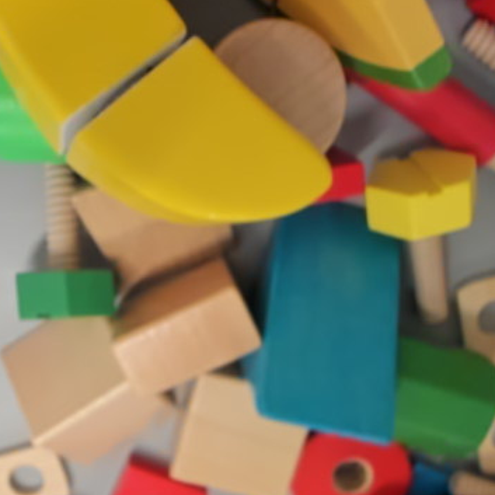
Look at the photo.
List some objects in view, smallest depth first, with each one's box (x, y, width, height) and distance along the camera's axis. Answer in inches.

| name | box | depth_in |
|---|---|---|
| yellow cube with holes | [366, 149, 111, 92] | 8.7 |
| natural wooden block | [114, 259, 147, 134] | 8.7 |
| blue wooden block | [244, 203, 156, 240] | 8.9 |
| green wooden block | [17, 269, 98, 51] | 9.0 |
| natural wooden block | [73, 189, 160, 103] | 9.4 |
| natural wooden block | [1, 318, 167, 145] | 9.8 |

